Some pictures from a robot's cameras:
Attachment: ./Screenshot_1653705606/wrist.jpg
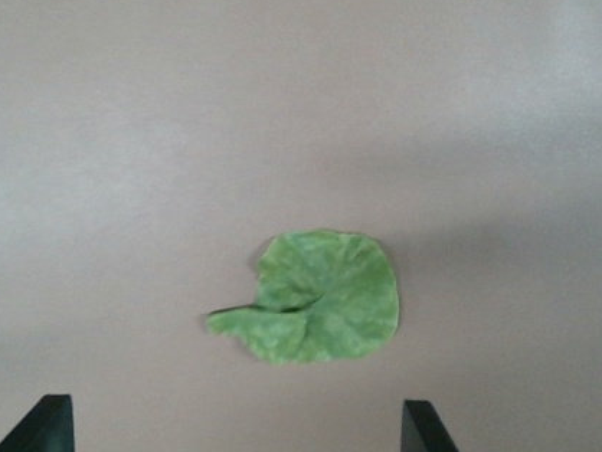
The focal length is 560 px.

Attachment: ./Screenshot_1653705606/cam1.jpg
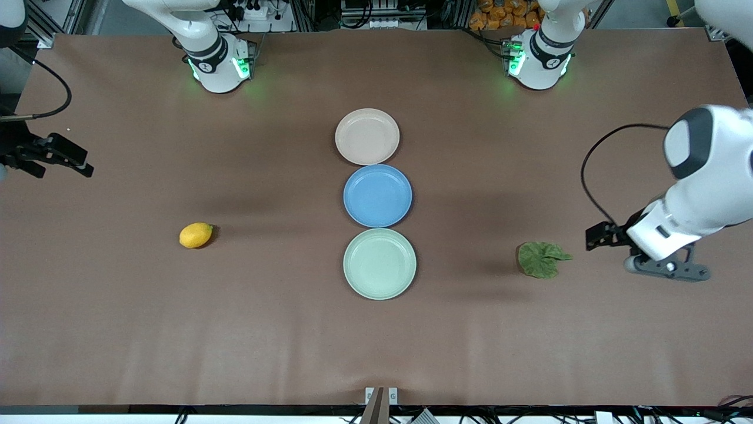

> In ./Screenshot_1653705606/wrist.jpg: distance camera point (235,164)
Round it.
43 centimeters
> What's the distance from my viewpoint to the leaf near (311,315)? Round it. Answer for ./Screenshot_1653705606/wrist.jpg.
43 centimeters
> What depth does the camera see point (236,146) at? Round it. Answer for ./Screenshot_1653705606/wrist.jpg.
42 centimeters
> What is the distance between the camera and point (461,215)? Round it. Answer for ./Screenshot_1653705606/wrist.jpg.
44 centimeters
